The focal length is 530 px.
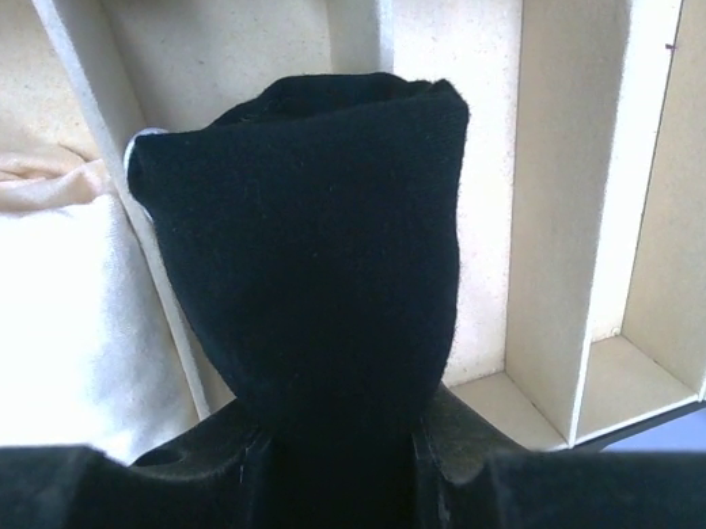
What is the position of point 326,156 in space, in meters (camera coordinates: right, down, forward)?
(-0.004, -0.015, 0.077)

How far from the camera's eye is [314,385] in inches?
3.25

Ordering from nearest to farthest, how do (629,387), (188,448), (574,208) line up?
(188,448), (574,208), (629,387)

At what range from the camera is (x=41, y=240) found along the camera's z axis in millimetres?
99

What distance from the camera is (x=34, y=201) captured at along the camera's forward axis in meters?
0.126

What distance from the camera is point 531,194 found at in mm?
170

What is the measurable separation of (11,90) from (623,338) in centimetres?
23.3

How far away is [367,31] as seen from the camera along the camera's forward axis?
11.6 cm

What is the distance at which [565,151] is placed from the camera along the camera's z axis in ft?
0.489

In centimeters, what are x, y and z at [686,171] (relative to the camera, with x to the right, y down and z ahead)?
(11.5, -3.2, 17.8)

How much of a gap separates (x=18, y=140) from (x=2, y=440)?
2.76 inches

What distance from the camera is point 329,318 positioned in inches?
3.17

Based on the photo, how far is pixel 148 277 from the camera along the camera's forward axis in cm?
11.3

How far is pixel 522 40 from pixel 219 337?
5.11 inches

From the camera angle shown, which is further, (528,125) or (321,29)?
(528,125)

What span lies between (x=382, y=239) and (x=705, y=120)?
0.486 ft

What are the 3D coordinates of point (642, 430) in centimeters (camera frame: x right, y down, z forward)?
(10.9, 6.3, 19.2)

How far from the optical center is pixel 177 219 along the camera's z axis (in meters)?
0.079

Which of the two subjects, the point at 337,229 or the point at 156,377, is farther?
the point at 156,377

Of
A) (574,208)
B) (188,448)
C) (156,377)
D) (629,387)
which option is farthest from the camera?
(629,387)

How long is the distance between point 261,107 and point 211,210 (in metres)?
0.033

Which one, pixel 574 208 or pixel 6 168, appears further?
pixel 574 208
